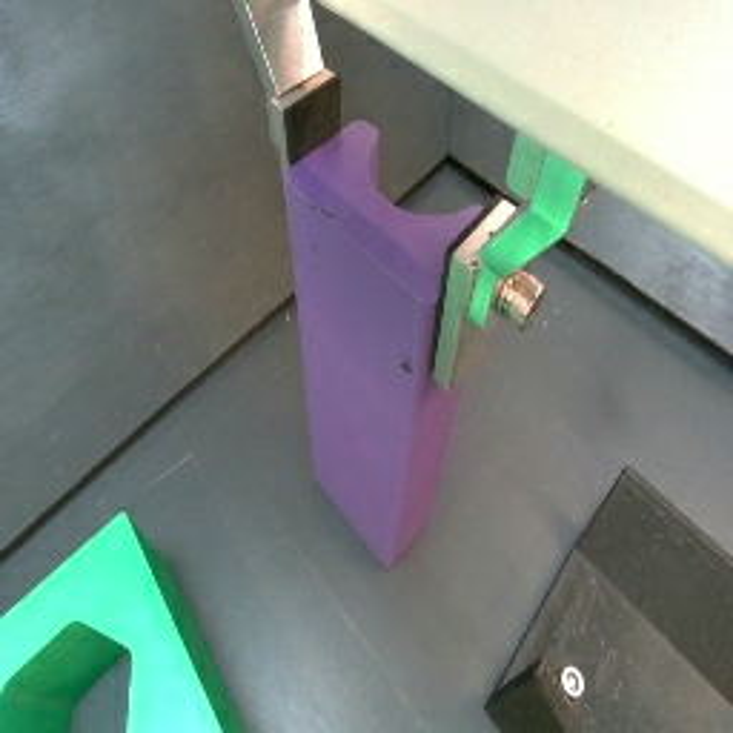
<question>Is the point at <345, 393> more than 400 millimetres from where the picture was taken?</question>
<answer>No.</answer>
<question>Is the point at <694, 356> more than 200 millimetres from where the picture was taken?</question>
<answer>Yes.</answer>
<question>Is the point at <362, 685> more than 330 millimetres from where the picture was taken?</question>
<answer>No.</answer>
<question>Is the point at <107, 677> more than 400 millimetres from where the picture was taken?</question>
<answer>No.</answer>
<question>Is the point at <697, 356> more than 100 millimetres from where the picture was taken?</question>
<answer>Yes.</answer>
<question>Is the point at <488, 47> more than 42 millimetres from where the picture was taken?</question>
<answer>Yes.</answer>
